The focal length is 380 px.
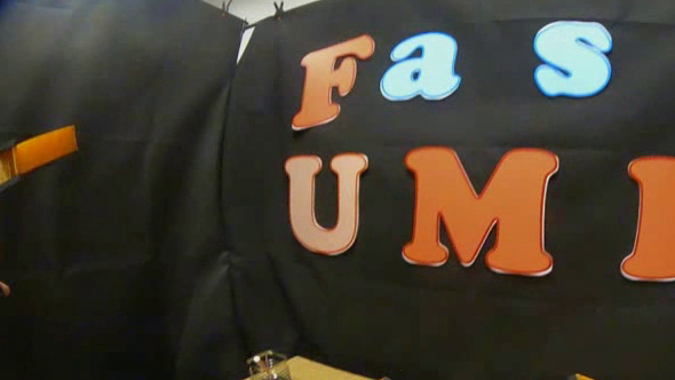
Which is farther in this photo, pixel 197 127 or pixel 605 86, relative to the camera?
pixel 197 127

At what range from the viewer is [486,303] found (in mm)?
685

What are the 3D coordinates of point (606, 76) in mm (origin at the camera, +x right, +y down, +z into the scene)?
(475, -265, 520)

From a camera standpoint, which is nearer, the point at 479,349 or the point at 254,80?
the point at 479,349

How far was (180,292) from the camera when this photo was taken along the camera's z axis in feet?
3.626

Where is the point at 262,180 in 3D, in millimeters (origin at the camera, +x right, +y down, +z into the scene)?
(-238, -37, 1137)

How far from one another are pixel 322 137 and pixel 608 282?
2.575 ft

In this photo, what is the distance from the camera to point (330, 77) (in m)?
0.963

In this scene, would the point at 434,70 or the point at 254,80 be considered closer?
the point at 434,70

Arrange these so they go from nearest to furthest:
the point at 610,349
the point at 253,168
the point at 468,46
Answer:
the point at 610,349
the point at 468,46
the point at 253,168

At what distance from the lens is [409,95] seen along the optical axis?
80.4 centimetres

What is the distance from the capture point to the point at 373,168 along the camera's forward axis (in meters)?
0.863

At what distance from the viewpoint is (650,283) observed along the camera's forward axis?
0.465 metres

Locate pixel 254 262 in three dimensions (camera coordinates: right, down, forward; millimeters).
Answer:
(-284, 255, 1171)

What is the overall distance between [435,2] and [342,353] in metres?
1.072

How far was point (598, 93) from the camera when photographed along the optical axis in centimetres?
53.3

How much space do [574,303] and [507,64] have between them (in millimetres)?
576

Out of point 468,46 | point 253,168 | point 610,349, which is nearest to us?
point 610,349

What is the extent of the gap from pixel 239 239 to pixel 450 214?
2.483 ft

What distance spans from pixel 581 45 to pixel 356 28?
58.4cm

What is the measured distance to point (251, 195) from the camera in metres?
1.174

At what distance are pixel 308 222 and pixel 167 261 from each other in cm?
52.4

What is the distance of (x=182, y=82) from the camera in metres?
1.175
